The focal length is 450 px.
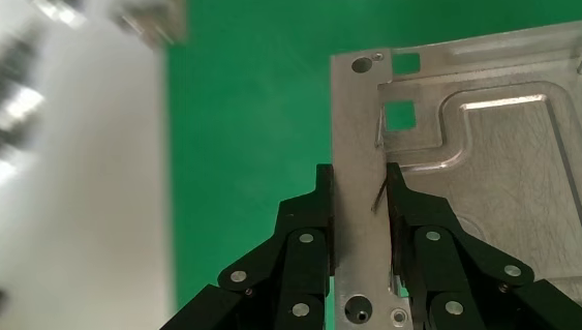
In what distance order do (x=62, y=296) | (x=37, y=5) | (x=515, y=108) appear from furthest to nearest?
(x=37, y=5)
(x=62, y=296)
(x=515, y=108)

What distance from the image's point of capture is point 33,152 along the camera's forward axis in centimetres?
53.4

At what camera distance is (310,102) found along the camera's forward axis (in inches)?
11.52

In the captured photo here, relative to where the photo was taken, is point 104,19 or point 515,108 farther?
point 104,19

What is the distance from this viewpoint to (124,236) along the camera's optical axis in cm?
43.4

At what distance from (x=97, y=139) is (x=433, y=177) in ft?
1.352

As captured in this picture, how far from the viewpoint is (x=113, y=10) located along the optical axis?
0.552 metres

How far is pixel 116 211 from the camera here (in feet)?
1.474

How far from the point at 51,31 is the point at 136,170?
0.268 meters

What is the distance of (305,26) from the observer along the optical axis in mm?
311

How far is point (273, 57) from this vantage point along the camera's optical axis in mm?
316

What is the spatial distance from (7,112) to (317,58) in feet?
1.475

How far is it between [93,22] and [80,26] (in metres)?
0.021

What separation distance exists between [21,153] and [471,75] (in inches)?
20.65

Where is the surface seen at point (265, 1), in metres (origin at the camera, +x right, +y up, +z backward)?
(-0.018, 0.119, -0.332)

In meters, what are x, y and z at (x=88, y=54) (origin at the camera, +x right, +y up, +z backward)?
(-0.236, 0.130, -0.547)

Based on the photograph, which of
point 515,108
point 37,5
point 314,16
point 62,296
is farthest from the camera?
point 37,5

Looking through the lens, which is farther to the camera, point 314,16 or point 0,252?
point 0,252

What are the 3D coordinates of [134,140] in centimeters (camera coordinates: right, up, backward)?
(-15.6, 2.5, -46.8)

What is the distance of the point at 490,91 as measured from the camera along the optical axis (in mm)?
184

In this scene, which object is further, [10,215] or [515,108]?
[10,215]

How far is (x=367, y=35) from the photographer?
28.8cm

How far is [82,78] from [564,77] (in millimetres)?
508
